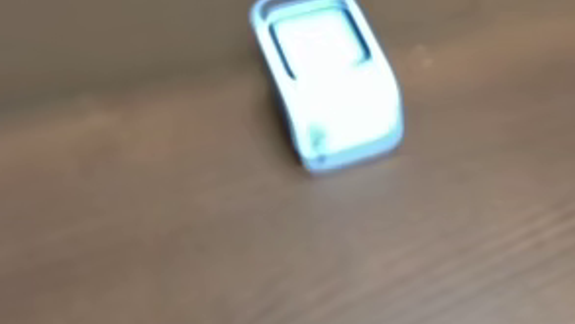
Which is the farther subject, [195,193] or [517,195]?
[195,193]

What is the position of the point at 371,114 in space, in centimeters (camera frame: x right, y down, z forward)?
(6.8, -3.7, 50.4)

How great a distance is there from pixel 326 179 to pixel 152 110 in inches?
7.15

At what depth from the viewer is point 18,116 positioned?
1.990 feet

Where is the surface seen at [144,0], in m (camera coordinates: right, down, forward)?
(-0.122, -0.140, 0.580)

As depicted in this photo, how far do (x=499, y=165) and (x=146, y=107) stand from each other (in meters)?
0.32

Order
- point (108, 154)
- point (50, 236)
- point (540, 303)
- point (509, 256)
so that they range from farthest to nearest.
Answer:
point (108, 154) → point (50, 236) → point (509, 256) → point (540, 303)

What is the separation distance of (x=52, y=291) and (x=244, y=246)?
0.442 ft

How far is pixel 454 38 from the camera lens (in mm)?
623

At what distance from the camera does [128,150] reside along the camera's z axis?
55.9cm

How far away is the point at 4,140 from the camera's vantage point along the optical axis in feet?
1.92

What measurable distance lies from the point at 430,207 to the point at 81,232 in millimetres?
263

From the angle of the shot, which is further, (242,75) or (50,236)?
(242,75)

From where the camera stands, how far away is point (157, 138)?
1.854 ft

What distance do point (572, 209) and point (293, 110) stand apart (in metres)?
0.22

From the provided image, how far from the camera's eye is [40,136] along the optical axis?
583 mm

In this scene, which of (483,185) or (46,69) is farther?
(46,69)

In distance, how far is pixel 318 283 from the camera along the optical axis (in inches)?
17.36

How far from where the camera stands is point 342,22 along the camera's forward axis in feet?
1.71

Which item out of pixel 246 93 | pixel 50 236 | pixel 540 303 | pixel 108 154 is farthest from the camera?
pixel 246 93

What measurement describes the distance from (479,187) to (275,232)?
0.531 feet

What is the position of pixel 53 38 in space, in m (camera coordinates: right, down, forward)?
(-0.201, -0.108, 0.592)

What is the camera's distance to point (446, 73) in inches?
23.12
